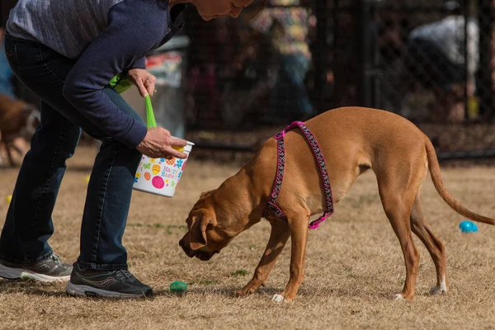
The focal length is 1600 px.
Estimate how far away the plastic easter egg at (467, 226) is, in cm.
1055.5
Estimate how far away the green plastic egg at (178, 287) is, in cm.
779.7
